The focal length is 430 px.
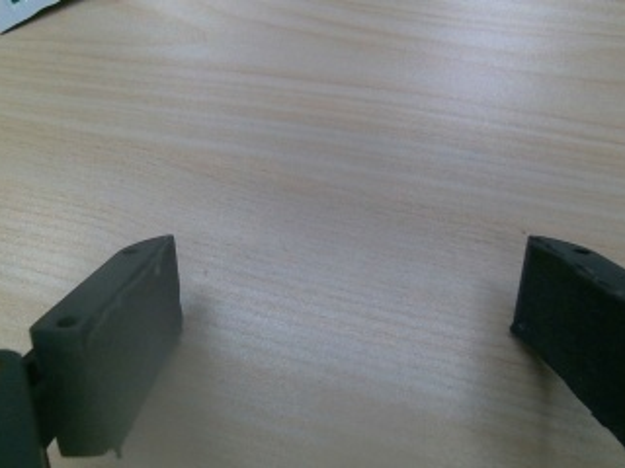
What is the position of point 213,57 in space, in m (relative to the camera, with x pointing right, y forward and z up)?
(-0.034, 0.148, 0.062)

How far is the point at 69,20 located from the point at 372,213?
0.448 feet

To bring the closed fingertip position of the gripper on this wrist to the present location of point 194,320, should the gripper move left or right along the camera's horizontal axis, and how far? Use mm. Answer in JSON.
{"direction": "left", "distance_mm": 37}

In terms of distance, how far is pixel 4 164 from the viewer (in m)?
0.125

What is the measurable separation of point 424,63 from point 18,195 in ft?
0.443

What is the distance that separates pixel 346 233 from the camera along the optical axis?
115mm

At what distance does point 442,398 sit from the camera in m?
0.096

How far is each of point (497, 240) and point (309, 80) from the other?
7.9cm

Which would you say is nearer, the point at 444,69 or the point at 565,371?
the point at 565,371

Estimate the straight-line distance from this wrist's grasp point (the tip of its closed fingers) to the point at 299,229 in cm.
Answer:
1.4

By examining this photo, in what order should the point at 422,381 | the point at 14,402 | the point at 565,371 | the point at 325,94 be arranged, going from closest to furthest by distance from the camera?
the point at 14,402
the point at 565,371
the point at 422,381
the point at 325,94

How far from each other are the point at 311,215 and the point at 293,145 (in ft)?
0.083

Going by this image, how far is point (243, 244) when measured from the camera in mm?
113

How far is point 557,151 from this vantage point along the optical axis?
129 millimetres

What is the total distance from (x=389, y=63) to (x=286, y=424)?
119mm

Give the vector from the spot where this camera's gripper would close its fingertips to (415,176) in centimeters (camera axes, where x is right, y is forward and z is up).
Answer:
(2.2, 1.2, 2.3)

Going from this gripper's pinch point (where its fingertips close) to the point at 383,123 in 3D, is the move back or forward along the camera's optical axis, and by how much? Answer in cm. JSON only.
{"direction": "forward", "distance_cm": 2.1}

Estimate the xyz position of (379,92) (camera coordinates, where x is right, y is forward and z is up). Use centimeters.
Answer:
(2.2, 14.0, 4.7)

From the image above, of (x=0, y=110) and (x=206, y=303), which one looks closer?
(x=206, y=303)

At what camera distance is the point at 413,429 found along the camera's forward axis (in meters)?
0.092

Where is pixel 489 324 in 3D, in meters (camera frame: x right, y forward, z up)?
(0.043, 0.104, -0.022)

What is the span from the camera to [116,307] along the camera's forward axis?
65 millimetres

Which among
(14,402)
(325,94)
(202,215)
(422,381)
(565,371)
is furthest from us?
(325,94)

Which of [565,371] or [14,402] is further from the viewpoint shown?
[565,371]

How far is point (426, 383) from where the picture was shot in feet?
0.319

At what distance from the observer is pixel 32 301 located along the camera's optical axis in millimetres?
105

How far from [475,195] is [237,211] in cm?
6.8
